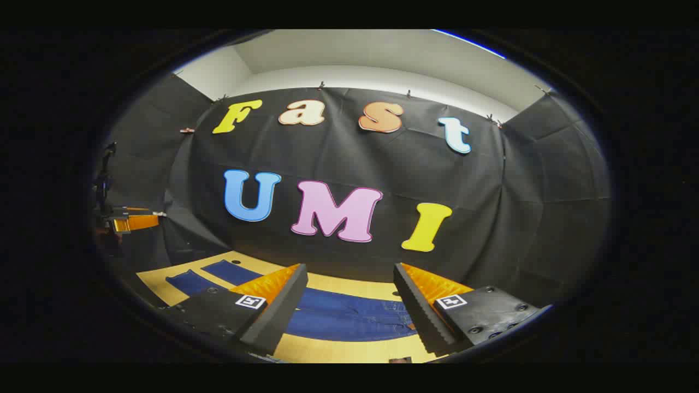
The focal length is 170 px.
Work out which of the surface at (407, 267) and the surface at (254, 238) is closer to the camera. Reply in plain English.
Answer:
The surface at (407, 267) is closer.
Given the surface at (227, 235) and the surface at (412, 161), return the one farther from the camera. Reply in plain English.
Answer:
The surface at (227, 235) is the more distant one.
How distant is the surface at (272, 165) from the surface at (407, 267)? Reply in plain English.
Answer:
That's roughly 71cm.
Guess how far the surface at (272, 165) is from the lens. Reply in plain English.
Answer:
65cm or so.
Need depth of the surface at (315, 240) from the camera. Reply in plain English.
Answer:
Roughly 69cm from the viewpoint.
